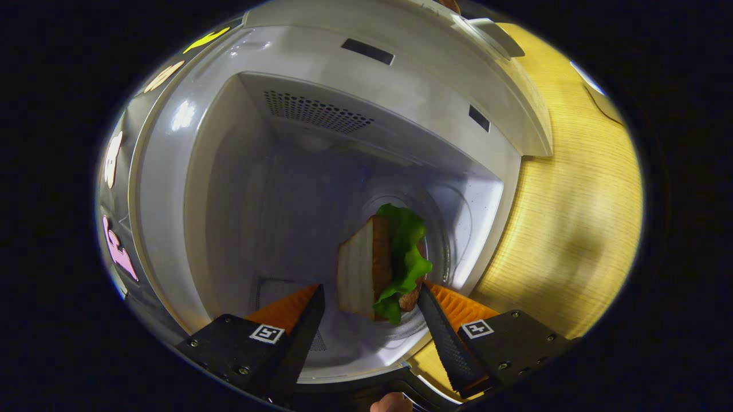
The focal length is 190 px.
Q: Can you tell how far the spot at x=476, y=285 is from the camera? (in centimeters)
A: Somewhere near 16 centimeters.
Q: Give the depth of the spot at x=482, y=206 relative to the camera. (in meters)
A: Estimated at 0.13 meters.
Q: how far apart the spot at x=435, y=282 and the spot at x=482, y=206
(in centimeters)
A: Looks like 9 centimeters.
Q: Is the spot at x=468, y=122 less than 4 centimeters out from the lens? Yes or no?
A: No
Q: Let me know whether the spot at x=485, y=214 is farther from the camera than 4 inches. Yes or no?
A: Yes
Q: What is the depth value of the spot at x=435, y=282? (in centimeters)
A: Roughly 15 centimeters from the viewpoint.
